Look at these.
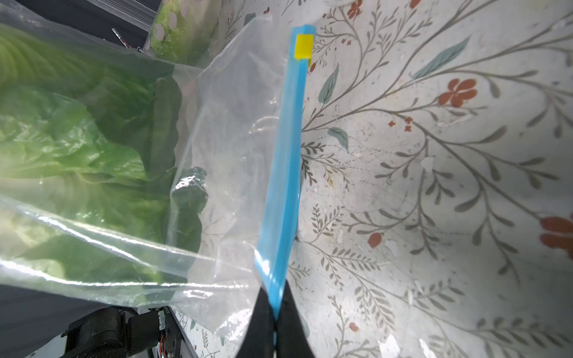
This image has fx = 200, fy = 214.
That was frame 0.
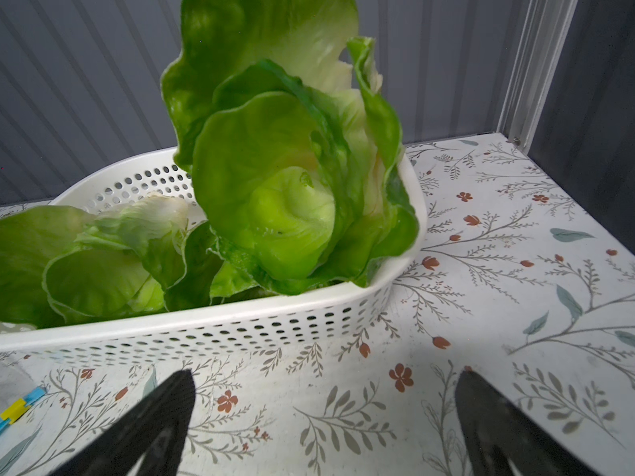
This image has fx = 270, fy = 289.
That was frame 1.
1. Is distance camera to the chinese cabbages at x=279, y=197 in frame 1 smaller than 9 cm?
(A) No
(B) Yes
A
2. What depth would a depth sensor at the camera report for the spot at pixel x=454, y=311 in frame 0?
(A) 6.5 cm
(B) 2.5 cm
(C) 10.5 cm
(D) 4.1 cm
C
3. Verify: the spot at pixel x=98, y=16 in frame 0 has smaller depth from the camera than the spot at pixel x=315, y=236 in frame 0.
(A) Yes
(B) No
B
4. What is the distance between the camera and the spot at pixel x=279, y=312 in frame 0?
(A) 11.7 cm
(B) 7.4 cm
B
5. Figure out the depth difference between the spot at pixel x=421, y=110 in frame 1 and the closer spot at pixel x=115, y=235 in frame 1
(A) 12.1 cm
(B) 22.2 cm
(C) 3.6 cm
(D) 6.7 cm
B
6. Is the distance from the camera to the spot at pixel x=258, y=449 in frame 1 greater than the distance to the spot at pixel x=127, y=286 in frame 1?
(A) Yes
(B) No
B
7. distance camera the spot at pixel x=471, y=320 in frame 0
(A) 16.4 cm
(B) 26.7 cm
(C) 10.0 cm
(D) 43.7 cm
C
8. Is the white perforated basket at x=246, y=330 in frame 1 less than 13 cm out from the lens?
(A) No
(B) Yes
A
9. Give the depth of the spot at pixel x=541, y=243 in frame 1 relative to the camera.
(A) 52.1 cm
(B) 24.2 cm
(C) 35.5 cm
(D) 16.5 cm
B
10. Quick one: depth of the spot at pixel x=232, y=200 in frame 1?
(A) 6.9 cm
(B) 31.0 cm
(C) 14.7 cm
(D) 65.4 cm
C
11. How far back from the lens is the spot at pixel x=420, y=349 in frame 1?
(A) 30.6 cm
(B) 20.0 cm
B
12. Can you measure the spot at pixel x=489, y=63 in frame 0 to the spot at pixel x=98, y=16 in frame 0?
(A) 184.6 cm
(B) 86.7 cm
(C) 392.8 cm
B
